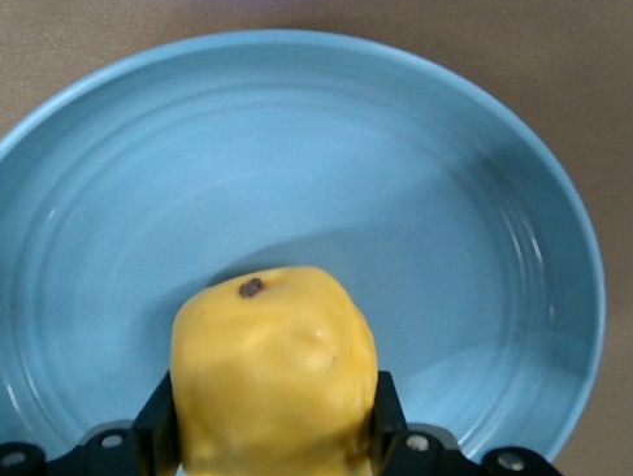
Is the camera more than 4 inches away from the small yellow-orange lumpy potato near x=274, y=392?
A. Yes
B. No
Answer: A.
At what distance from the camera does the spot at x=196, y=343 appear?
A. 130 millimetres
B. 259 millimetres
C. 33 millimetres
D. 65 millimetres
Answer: A.
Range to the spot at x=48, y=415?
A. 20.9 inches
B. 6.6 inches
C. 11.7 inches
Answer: B.
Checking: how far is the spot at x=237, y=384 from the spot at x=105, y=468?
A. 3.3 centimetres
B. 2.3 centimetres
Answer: A.
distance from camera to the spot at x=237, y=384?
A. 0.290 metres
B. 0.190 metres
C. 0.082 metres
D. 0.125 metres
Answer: D.
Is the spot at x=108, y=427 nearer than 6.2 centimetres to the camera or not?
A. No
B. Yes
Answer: A.
